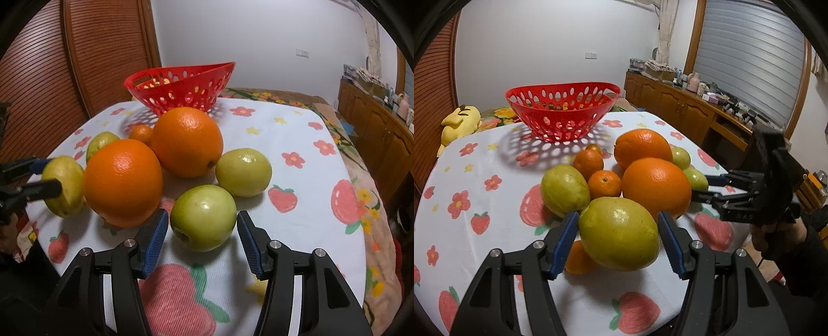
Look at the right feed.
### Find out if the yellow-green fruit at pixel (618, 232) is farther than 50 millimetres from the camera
Yes

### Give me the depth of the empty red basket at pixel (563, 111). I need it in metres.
Approximately 0.207 metres.

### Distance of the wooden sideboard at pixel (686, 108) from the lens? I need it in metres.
Looks like 1.391 metres.

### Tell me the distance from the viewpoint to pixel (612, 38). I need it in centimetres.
About 159.9 centimetres.

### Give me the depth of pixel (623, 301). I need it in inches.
I'd estimate 4.7 inches.

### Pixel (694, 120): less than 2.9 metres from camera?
Yes

